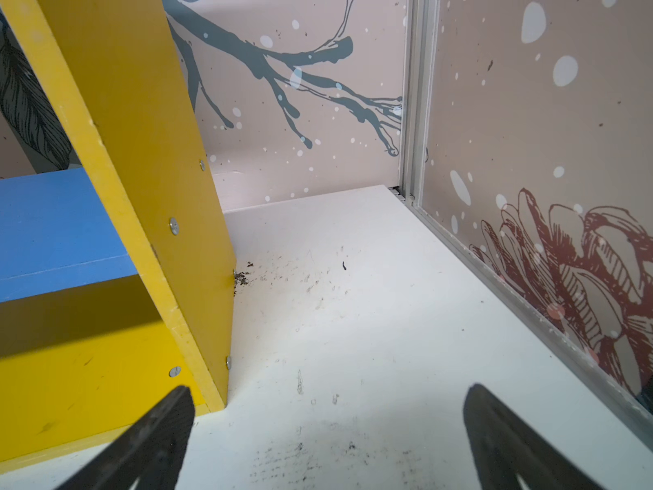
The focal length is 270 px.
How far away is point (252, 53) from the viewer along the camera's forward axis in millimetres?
438

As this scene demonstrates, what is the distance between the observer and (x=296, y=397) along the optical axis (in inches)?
8.87

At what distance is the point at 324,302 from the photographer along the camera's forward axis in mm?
309

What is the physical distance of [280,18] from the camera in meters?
0.423

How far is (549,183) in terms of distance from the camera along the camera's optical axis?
0.279 m

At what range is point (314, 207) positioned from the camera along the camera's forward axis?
50.2 cm

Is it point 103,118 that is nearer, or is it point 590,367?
point 103,118

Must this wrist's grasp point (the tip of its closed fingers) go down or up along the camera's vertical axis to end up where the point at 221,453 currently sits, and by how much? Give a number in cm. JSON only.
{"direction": "down", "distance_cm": 8.9}

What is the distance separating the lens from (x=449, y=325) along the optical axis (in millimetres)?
271

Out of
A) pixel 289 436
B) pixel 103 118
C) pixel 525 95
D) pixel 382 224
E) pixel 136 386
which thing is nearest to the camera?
pixel 103 118

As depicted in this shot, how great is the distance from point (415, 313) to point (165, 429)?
25.0 centimetres

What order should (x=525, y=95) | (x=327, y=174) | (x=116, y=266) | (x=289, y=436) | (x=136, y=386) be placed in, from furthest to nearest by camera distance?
(x=327, y=174) → (x=525, y=95) → (x=136, y=386) → (x=289, y=436) → (x=116, y=266)

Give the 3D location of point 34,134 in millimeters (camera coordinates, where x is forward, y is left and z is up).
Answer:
(436, 460, 164)

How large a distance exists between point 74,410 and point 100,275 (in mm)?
153

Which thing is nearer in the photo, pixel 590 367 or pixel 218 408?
pixel 218 408

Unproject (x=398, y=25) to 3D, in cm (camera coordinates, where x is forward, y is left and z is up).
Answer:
(45.3, -12.0, 34.4)

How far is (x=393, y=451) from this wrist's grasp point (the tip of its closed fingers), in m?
0.135

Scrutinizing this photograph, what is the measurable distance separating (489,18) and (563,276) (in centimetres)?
28.7

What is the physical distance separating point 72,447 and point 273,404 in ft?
0.473

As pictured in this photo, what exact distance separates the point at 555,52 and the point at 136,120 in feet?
1.133

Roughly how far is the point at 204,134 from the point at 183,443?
0.490 m

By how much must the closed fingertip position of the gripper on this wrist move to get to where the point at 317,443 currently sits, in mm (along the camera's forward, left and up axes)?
(102, 6, -83)

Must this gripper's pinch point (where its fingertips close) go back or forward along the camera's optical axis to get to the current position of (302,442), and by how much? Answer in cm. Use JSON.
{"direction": "forward", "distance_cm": 10.4}

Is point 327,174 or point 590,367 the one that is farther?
point 327,174

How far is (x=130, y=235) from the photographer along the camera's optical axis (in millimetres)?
139

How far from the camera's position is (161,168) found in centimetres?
17.6

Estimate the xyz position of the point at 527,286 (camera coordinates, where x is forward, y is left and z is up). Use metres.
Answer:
(0.338, -0.248, -0.047)
